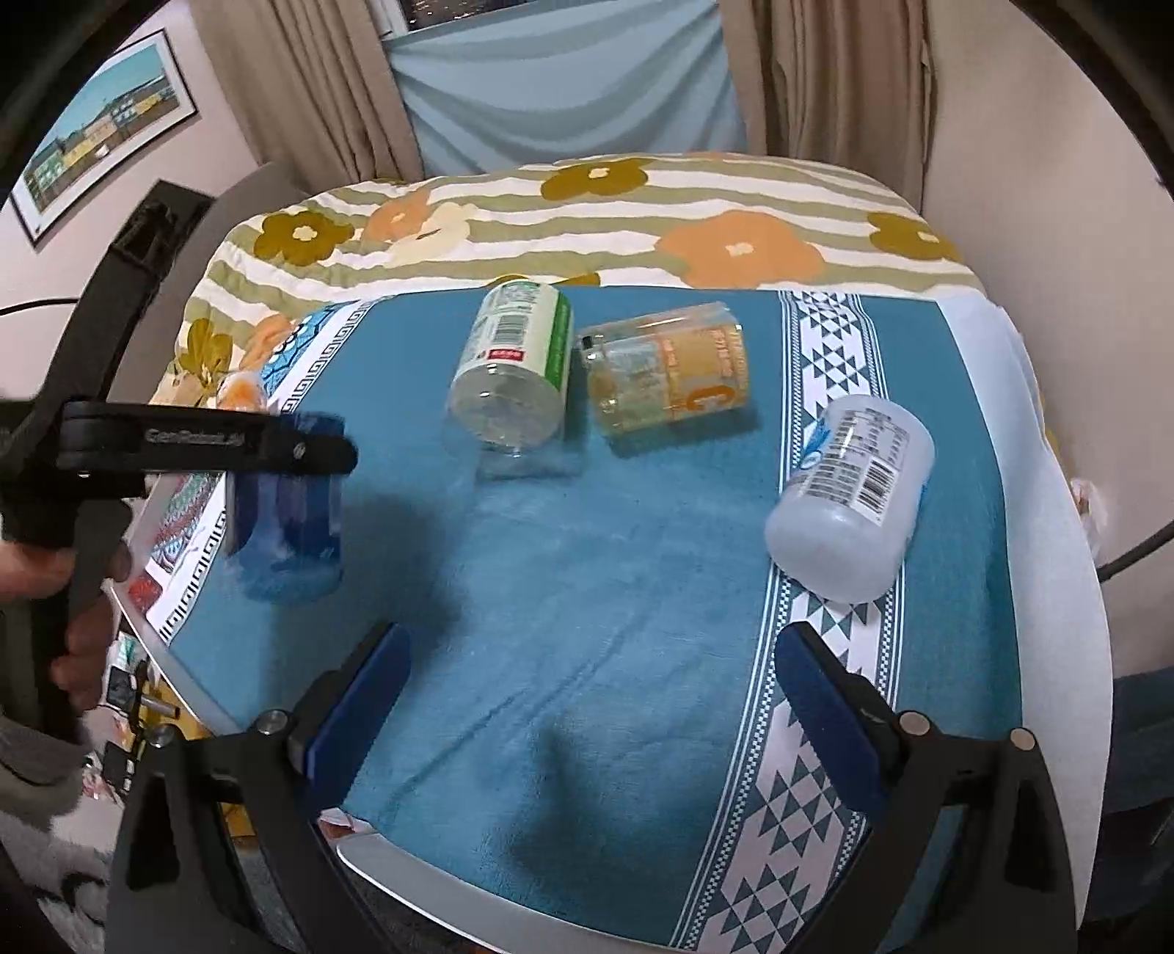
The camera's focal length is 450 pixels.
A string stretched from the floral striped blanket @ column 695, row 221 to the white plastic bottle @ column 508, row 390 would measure twenty-eight inches.
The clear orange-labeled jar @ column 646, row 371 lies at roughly eight inches from the camera.
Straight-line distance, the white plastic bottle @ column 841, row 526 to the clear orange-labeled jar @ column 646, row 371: four inches.
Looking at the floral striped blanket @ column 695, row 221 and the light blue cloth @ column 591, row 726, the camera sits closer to the light blue cloth.
